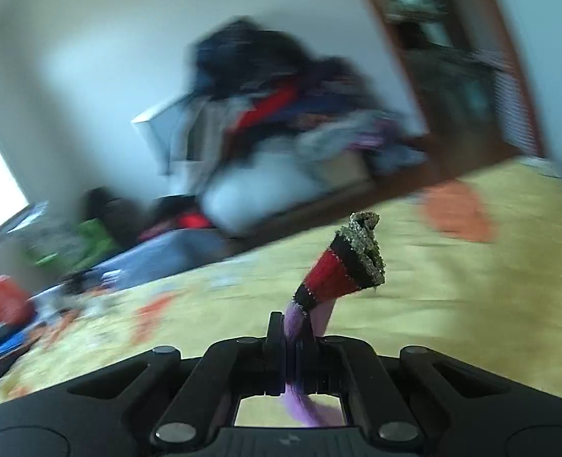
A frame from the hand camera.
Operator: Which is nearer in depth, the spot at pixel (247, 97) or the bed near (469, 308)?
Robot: the bed near (469, 308)
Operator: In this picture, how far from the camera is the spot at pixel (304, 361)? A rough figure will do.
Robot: around 0.10 m
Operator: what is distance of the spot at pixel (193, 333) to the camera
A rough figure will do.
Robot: around 0.56 m
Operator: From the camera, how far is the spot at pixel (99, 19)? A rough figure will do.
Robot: around 2.20 m
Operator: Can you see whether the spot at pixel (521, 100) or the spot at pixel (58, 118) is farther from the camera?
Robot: the spot at pixel (58, 118)
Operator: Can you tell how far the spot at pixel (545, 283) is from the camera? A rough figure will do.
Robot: around 0.29 m
